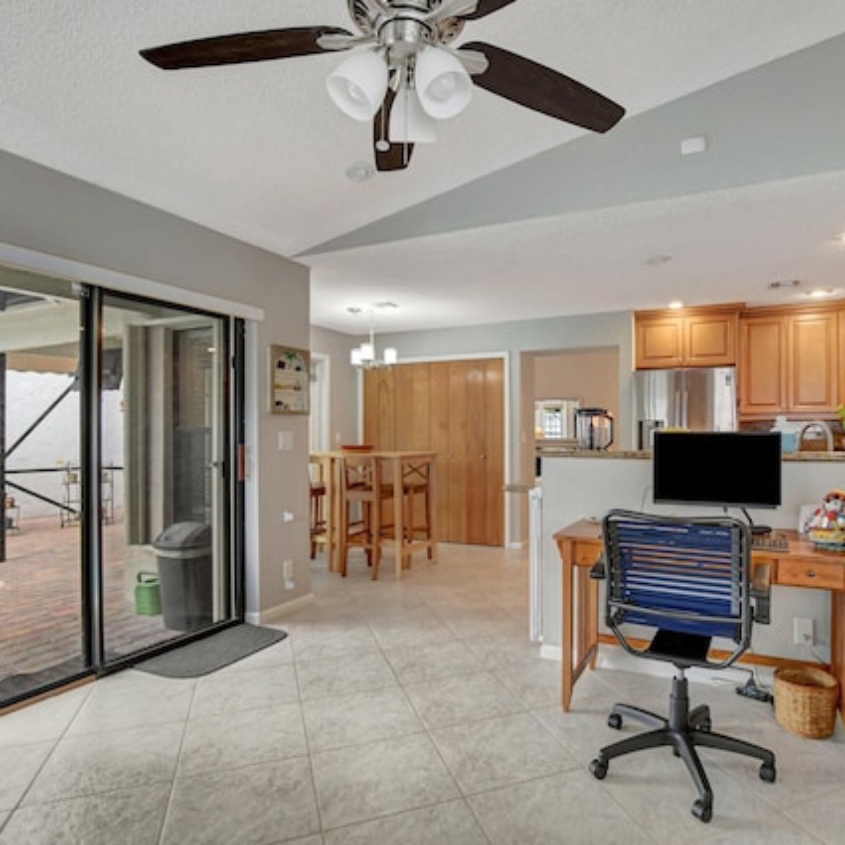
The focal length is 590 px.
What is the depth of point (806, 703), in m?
2.369
